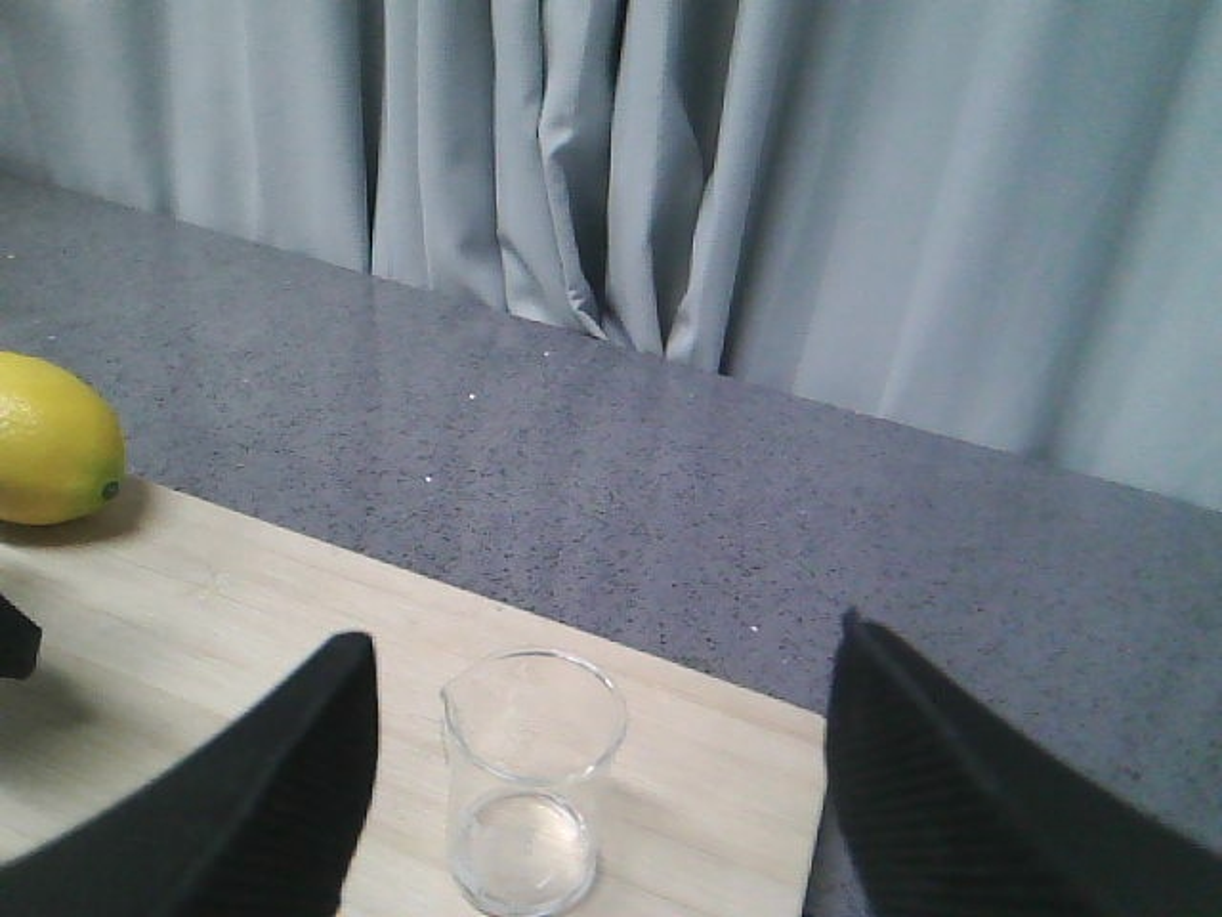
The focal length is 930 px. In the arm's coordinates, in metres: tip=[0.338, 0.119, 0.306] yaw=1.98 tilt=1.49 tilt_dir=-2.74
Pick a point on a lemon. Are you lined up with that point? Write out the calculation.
Lemon: at (48, 440)
Going straight down, the gripper lands: below the image
Offset right in the image ≈ -0.205 m
Offset up in the image ≈ 0.235 m
Image right, in the arm's axes = (cos(yaw), sin(yaw)) = (cos(1.98), sin(1.98)) = (-0.398, 0.917)
Image up, in the arm's axes = (-sin(yaw), cos(yaw)) = (-0.917, -0.398)
Move = offset right * image right + offset up * image up = -0.205 * (-0.398, 0.917) + 0.235 * (-0.917, -0.398) = (-0.134, -0.282) m
Target = tip + move = (0.338, 0.119) + (-0.134, -0.282) = (0.204, -0.163) m
Distance to move = sqrt((-0.134)^2 + (-0.282)^2) = 0.312 m
Lined up (within 0.02 m)? 0.312 >= 0.02, so no
